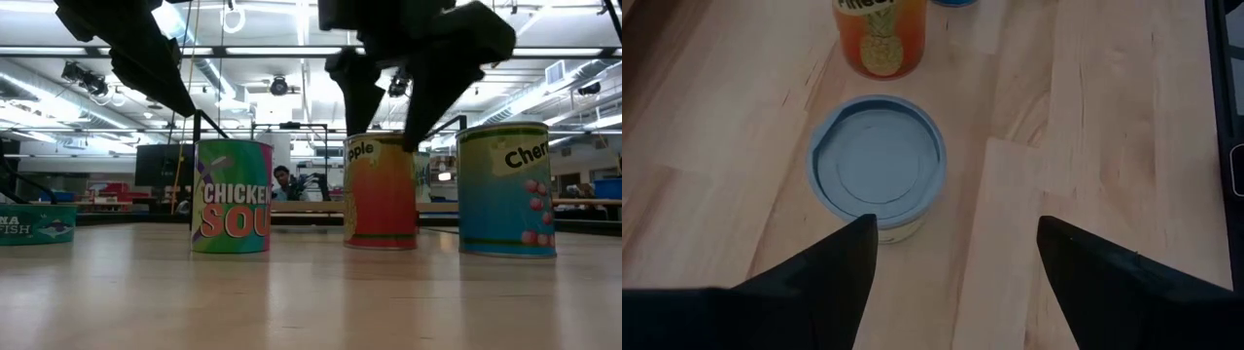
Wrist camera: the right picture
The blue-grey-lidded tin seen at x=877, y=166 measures sixty-four millimetres across.
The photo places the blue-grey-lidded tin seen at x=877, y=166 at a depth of one hundred fifty-five millimetres.
